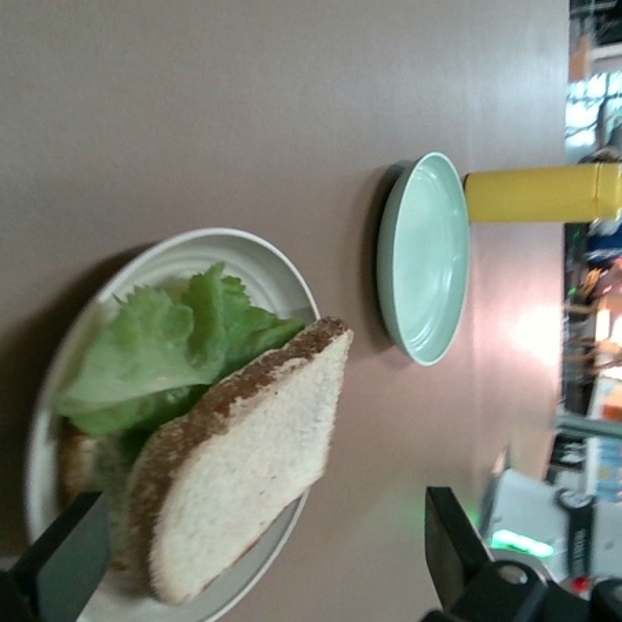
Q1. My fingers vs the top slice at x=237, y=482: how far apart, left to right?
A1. left: 0.8 in

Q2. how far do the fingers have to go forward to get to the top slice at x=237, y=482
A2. 2.8 in

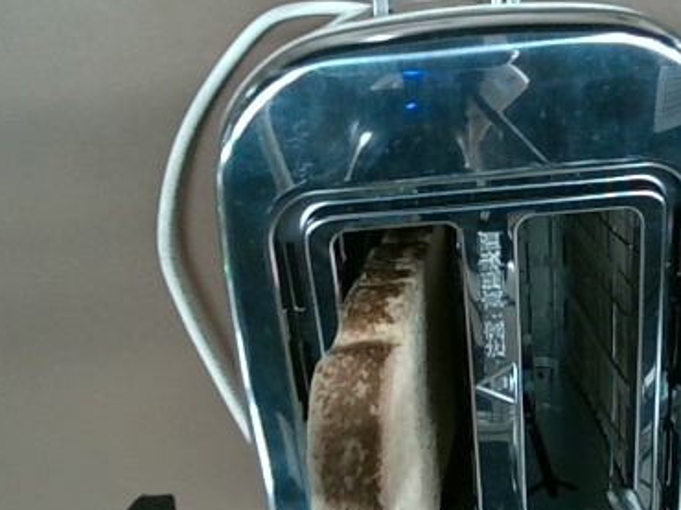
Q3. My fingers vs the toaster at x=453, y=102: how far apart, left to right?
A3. right: 0.6 in

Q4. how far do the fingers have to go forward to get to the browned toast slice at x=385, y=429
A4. 0.5 in

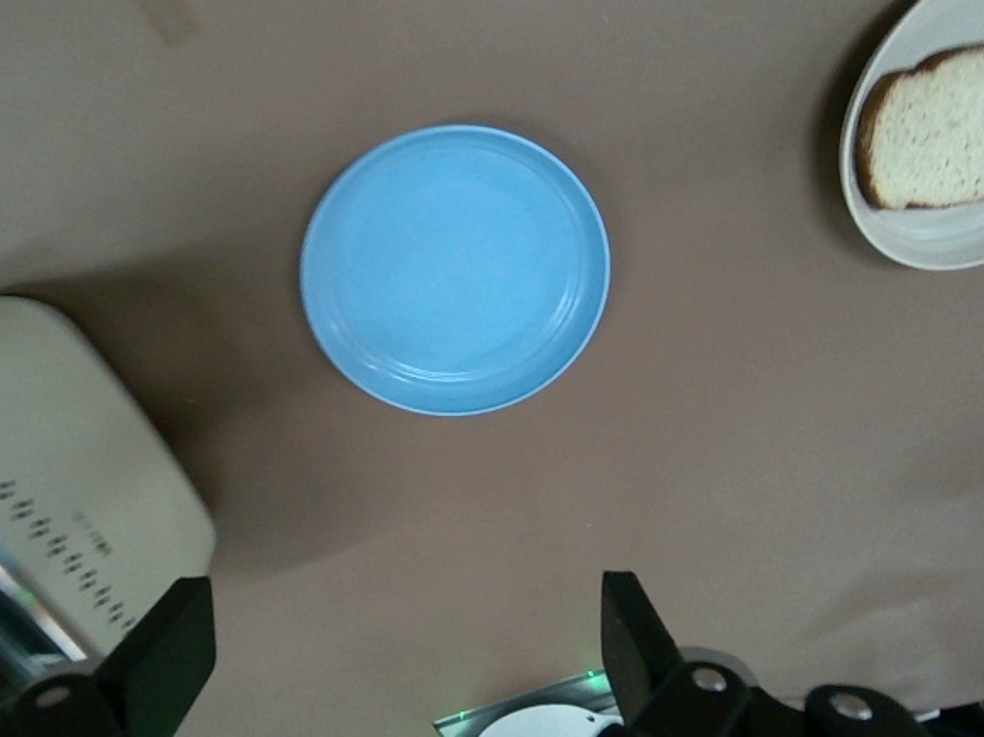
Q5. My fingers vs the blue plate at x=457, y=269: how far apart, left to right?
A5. right: 0.5 in

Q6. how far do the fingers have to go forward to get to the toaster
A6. 6.5 in

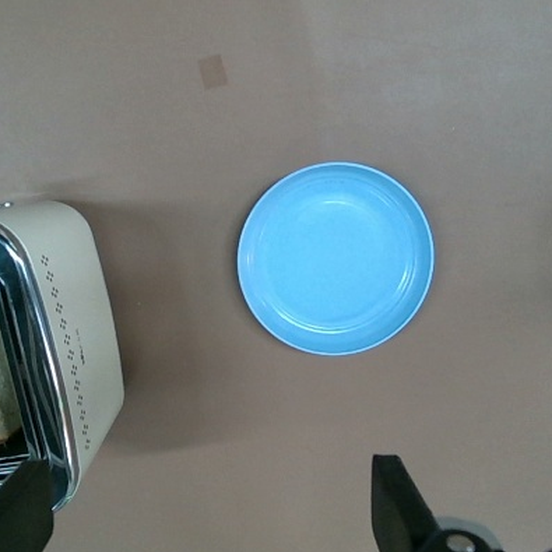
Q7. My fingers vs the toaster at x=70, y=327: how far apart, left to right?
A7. left: 5.4 in

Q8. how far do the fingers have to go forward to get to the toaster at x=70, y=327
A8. 11.0 in

